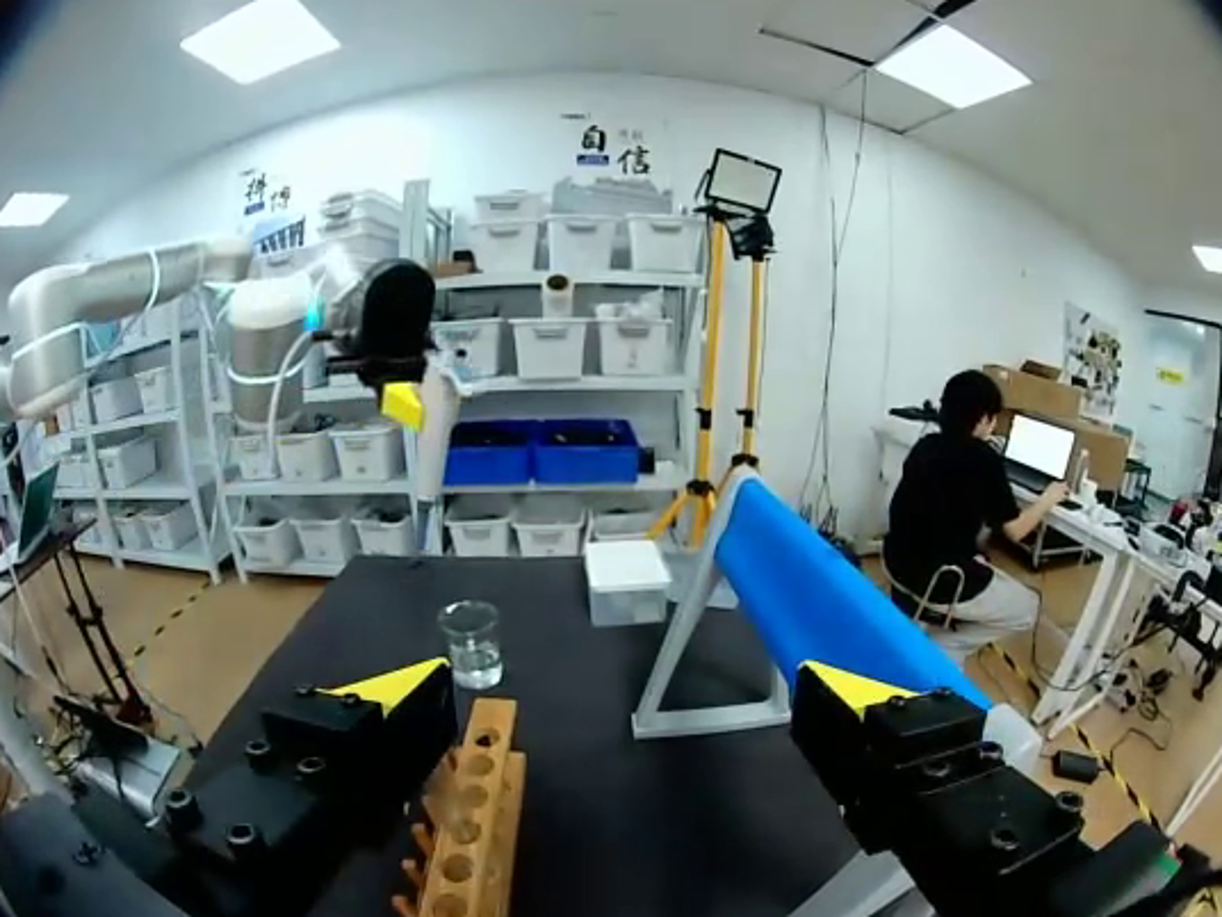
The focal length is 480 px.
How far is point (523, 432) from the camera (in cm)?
224.3
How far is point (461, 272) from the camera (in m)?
1.65
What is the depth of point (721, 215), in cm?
151.9
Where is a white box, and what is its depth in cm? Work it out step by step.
Position in the image: (550, 343)
Edges: (518, 349), (582, 349)
Size in the image = 582 - 518 = 64 px
Actual size ≈ 23.9 cm
Distance = focal length · actual size / size in the image = 480 · 23.9 / 64 = 179.2 cm
